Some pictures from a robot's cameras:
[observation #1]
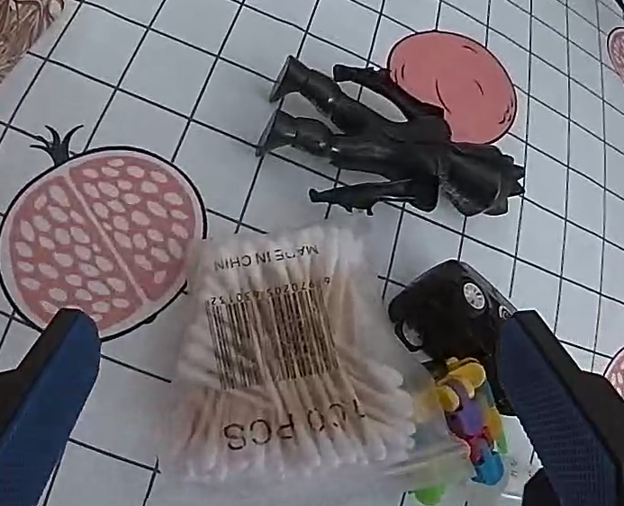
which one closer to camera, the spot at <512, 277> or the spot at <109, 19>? The spot at <109, 19>
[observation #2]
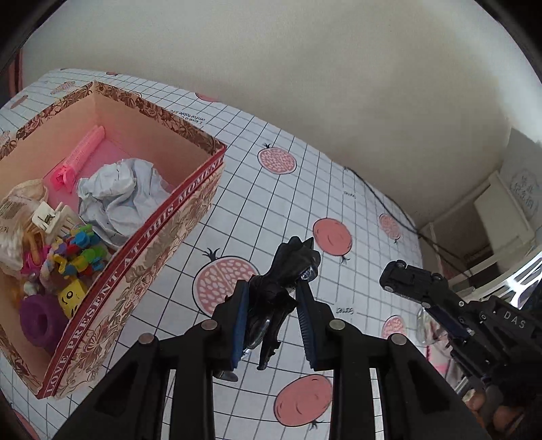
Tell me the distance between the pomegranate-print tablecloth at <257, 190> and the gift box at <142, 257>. 19.0 centimetres
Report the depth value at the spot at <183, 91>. 32.6 centimetres
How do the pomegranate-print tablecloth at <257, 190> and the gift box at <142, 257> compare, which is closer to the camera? The gift box
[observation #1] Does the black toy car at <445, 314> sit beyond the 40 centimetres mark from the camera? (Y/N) N
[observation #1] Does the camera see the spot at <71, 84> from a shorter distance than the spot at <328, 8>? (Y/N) Y
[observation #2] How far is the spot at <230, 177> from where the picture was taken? 26.7 centimetres
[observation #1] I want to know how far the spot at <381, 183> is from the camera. 19.5 centimetres
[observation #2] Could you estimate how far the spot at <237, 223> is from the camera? 23.7 centimetres
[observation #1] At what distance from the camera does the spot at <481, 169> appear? 20.2 centimetres
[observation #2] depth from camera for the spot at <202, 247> 20.6 centimetres
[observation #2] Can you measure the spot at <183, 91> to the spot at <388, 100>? 41.8 centimetres
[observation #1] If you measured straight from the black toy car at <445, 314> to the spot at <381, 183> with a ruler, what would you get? 5.2 centimetres
